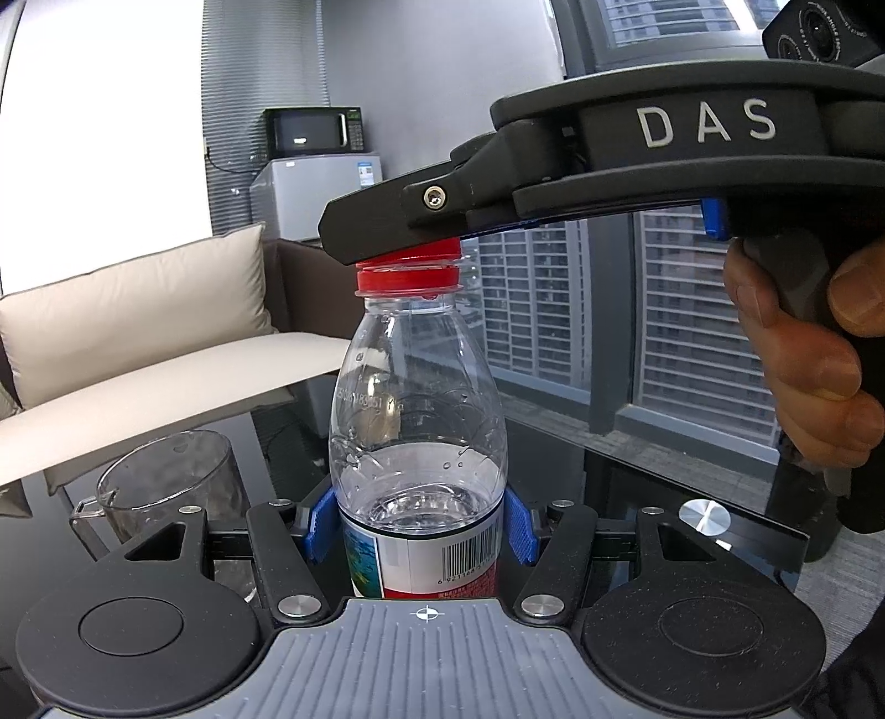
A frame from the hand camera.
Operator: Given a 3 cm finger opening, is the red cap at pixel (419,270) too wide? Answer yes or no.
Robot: no
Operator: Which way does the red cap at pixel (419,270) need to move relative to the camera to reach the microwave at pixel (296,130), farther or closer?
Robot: farther
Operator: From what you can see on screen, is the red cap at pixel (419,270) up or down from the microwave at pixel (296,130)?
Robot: down
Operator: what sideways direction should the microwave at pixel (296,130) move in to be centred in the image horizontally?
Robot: right
